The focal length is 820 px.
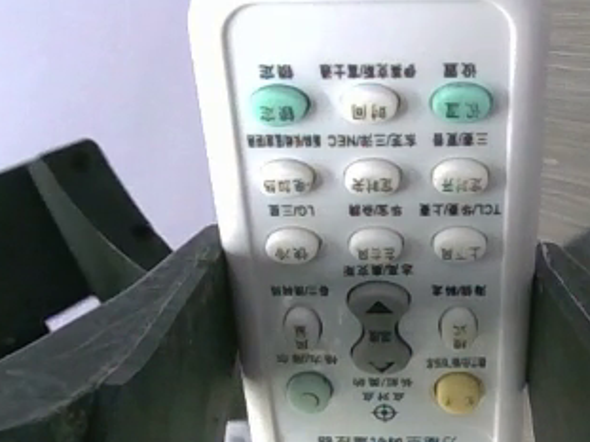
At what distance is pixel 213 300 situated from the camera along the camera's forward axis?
4.96 inches

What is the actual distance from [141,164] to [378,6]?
64.5 centimetres

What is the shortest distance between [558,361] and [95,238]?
0.599 ft

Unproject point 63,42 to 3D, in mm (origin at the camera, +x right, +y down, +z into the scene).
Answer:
(-186, -147, 690)

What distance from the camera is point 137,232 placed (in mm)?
273

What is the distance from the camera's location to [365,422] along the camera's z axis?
145 mm

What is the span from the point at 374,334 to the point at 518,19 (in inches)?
2.21

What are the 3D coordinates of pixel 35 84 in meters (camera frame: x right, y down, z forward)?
(-0.207, -0.112, 0.690)

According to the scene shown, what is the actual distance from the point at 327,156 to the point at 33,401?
5.4 centimetres

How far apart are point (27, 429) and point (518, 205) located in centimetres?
7.7

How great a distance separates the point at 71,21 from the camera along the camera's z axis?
688 mm

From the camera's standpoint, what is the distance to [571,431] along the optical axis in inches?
4.24

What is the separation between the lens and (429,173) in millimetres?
118

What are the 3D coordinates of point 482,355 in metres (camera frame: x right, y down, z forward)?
(0.031, 0.022, 0.134)

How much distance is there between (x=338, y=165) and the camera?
119 mm

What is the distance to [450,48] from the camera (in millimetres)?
108

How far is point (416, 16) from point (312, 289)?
0.154 feet

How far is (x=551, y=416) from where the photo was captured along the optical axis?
12.1cm
